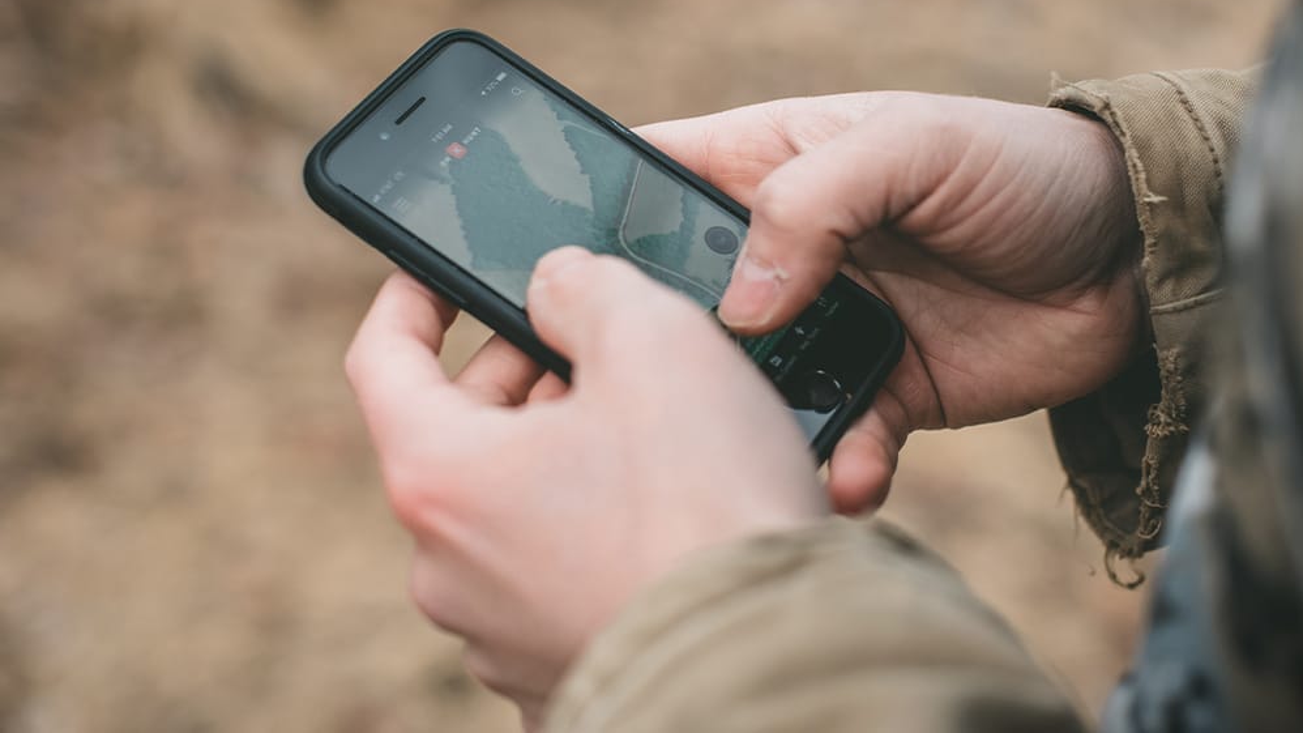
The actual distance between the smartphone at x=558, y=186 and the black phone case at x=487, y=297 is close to 3.9 cm.
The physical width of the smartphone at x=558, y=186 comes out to 5.9 cm.
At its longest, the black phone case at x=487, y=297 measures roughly 14.1 cm.
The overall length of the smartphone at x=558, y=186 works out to 14.4 cm.
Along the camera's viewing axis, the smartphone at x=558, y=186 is 37.0 cm out.
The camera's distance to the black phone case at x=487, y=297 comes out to 34.5 cm.
